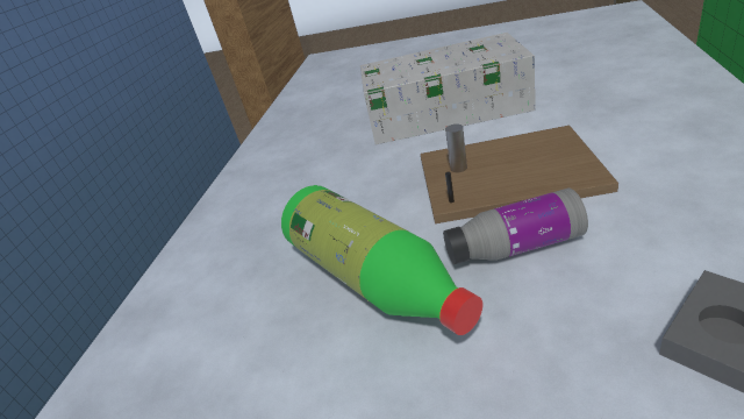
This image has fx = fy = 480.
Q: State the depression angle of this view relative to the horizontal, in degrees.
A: 34°
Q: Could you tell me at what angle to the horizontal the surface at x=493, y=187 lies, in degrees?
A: 0°
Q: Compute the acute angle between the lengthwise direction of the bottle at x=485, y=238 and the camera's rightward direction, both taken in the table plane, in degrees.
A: 11°
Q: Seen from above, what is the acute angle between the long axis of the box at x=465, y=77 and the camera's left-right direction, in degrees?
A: 4°
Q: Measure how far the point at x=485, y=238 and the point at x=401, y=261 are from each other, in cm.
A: 8 cm
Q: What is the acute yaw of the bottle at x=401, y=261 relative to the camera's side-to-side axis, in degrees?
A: 50°
